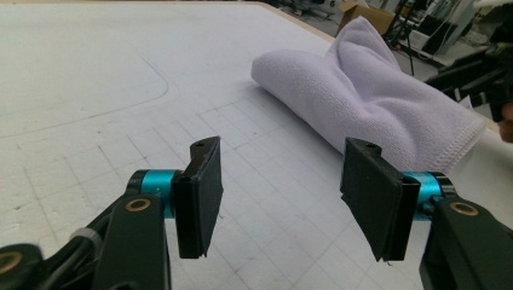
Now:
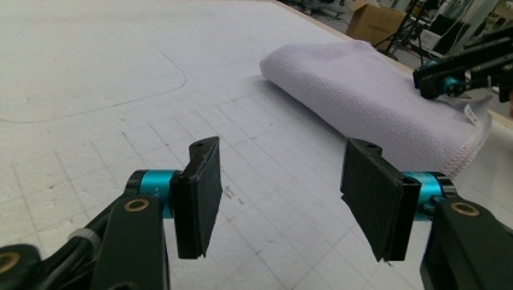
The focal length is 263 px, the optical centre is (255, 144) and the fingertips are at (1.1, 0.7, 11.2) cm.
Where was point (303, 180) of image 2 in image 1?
[286, 192]
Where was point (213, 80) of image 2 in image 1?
[196, 87]
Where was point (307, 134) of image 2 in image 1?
[292, 143]
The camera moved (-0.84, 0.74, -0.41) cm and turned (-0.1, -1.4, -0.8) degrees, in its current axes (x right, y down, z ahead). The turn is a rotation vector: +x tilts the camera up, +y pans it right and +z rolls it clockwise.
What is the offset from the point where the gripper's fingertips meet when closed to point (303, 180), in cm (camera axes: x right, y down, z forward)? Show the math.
Match in image 1: (286, 192)
Lens distortion: small
Without the rotation = (286, 192) rotated by (0.1, 1.4, 0.8) degrees = (292, 192)
Parallax in y = 192 - 180 = 12 px
Pixels from centre = 192 - 144 = 48 px
Depth = (focal length * move down - pixels from centre * move ahead) / parallax = (263 * 0.74 - 48 * (-0.41)) / 12 = (194.62 - (-19.68)) / 12 = 214.3 / 12 = 17.9 cm
Right of the camera = (x - centre x) * depth / focal length = (303 - 255) * 17.9 / 263 = 3.3 cm
Down from the camera = (y - centre y) * depth / focal length = (180 - 144) * 17.9 / 263 = 2.5 cm
From the fingertips = (right, down, depth) - fingertips = (3.3, 2.5, 17.9) - (1.1, 0.7, 11.2) = (2.2, 1.8, 6.7) cm
Is that point where the fingertips would close? no
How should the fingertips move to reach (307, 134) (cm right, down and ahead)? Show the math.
Match in image 1: (292, 143)
Lens distortion: small
Without the rotation = (292, 143) rotated by (0.1, 1.4, 0.8) degrees = (299, 143)
Parallax in y = 143 - 134 = 9 px, too small to triangulate
Depth: about 23.0 cm
Right of the camera = (x - centre x) * depth / focal length = (307 - 255) * 23.0 / 263 = 4.5 cm
Down from the camera = (y - centre y) * depth / focal length = (134 - 144) * 23.0 / 263 = -0.9 cm
From the fingertips = (right, down, depth) - fingertips = (4.5, -0.9, 23.0) - (1.1, 0.7, 11.2) = (3.4, -1.6, 11.8) cm
Is that point where the fingertips would close? no
